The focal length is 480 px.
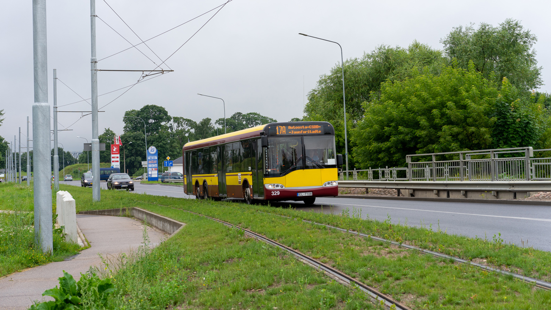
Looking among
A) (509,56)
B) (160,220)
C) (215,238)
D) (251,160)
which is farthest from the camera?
(509,56)

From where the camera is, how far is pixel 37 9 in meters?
9.16

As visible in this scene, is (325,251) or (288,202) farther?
(288,202)

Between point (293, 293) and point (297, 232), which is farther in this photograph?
point (297, 232)

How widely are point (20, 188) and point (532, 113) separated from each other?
3973 cm

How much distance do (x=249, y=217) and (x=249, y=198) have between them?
18.6 feet

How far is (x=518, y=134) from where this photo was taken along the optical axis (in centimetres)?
2788

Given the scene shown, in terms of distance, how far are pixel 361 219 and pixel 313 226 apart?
3.80 ft

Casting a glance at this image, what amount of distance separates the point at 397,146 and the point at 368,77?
55.3 feet

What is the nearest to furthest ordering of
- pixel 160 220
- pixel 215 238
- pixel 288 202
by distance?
pixel 215 238
pixel 160 220
pixel 288 202

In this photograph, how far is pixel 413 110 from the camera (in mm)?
31312

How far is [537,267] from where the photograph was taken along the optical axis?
5.57 metres

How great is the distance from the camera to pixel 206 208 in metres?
15.9

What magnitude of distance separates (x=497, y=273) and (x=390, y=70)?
42027mm

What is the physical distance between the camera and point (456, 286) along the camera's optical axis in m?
4.87

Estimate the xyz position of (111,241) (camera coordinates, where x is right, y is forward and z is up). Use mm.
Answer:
(-3956, 11523, -2082)

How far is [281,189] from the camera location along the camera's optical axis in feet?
53.8

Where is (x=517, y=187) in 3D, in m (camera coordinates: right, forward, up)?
(8.34, 16.50, -1.13)

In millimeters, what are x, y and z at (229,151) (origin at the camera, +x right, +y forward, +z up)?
(-1892, 19500, 155)

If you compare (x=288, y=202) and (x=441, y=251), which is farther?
(x=288, y=202)

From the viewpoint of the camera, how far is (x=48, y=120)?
9.26 m

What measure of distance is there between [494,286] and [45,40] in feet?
28.7

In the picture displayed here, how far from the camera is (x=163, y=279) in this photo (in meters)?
6.21
